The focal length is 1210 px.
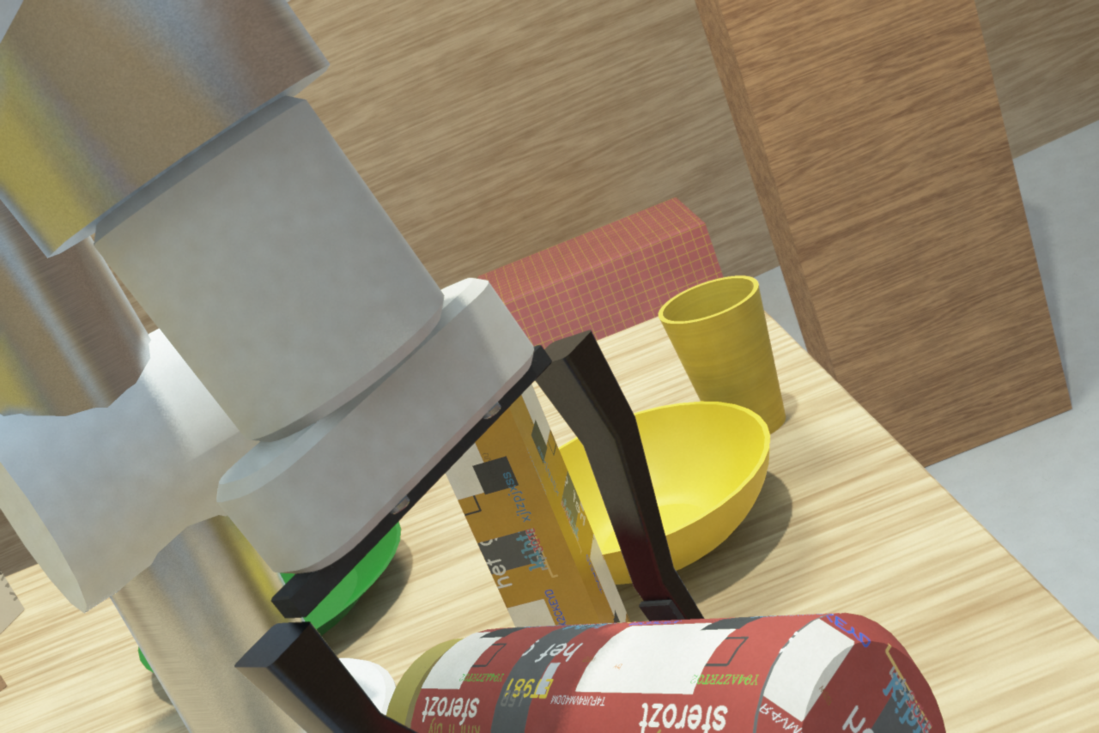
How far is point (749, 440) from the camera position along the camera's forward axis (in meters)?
0.712

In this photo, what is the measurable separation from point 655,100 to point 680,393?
2.781 meters

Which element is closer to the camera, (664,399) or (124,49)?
(124,49)

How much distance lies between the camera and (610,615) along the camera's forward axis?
22.66 inches

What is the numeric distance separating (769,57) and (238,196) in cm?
200.3

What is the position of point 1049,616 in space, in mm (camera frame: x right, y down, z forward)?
(220, 110, 532)

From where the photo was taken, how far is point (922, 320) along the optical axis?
2.316m

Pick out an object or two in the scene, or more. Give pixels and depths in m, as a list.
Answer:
- cup (726, 345): 0.750 m

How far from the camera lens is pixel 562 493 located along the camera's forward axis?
55.9cm

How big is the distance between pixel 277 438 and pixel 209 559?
0.309 meters

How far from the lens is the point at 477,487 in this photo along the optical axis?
0.534 m

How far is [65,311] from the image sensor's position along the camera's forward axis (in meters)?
0.510

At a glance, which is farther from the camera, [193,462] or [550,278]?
[550,278]

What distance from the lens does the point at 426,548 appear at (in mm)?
815

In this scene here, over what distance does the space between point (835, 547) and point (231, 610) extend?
31.0 centimetres

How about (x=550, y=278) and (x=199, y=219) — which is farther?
(x=550, y=278)

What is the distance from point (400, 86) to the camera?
11.020ft

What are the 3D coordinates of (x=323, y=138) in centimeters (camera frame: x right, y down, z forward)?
(-4.7, -4.8, 25.3)
